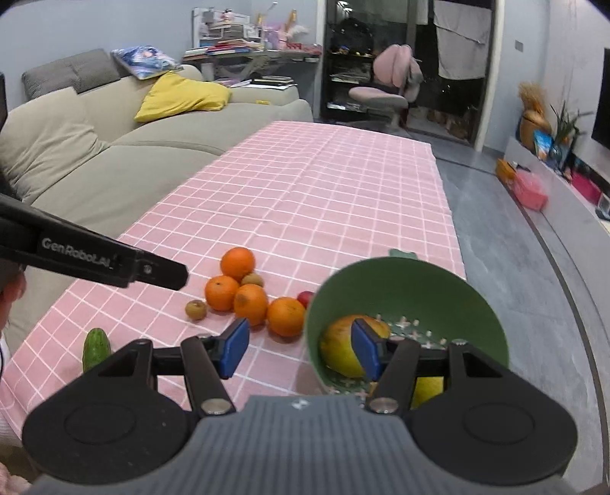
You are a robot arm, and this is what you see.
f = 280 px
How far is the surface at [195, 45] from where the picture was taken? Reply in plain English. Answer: Maybe 162.7 centimetres.
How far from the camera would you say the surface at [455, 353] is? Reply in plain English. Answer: Estimated at 7.8 centimetres.
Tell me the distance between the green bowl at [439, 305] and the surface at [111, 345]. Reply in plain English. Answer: Just about 39.9 centimetres.
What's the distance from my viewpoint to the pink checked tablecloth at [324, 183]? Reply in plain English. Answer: It's roughly 61.7 centimetres from the lens.
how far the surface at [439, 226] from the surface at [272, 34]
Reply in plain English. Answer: It comes to 271.1 centimetres.
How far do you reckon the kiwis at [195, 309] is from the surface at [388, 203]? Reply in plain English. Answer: Around 42.2 centimetres, point to point.
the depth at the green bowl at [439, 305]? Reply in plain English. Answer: Somewhere near 30.0 centimetres.
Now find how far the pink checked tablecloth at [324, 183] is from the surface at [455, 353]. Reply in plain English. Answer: Close to 57.3 centimetres.
